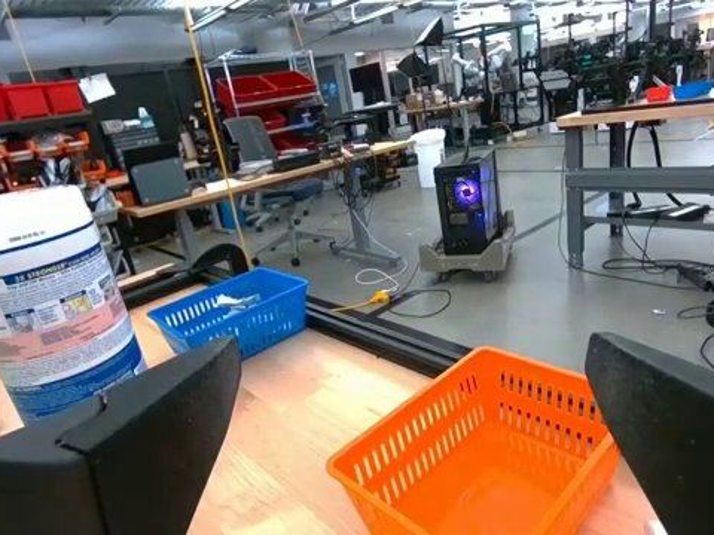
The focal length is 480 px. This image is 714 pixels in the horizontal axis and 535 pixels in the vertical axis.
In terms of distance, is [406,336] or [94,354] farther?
[406,336]

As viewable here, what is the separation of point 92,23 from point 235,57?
1107 mm

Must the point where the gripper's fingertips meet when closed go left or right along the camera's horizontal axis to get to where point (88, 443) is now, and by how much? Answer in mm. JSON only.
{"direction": "left", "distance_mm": 46}

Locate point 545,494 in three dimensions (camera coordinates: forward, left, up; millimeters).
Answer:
(283, -113, -136)

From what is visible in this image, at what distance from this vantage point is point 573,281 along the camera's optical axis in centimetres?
229.6

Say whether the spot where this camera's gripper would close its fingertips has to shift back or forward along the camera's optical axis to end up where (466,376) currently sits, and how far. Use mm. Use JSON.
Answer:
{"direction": "forward", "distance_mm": 221}

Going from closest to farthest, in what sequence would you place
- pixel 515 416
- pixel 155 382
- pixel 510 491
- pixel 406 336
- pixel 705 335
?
pixel 155 382
pixel 510 491
pixel 515 416
pixel 406 336
pixel 705 335

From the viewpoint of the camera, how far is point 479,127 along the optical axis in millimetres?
4564

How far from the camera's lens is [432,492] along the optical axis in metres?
0.30

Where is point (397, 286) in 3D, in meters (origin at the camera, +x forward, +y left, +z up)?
(2.610, -0.223, -0.101)

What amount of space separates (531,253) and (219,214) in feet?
7.12

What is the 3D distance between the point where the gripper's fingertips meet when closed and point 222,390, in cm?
4.2

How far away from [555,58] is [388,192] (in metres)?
1.77

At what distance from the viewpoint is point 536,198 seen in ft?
11.62

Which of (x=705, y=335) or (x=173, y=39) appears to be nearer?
(x=705, y=335)

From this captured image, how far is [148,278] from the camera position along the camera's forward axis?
2.637ft

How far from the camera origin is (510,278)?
2430 millimetres

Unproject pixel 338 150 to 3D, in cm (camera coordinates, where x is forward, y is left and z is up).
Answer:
(273.1, 10.4, 66.1)

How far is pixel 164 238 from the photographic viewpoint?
300.7 cm

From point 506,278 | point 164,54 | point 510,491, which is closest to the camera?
point 510,491

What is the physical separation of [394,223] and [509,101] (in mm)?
1824

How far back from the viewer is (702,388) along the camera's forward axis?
2.90 inches

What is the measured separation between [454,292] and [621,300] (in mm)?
749

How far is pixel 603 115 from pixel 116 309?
168.7 centimetres

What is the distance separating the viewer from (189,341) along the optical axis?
48.1 cm

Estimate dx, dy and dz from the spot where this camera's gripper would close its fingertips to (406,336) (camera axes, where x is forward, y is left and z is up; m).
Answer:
(0.359, -0.036, -0.048)

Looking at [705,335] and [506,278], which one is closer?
[705,335]
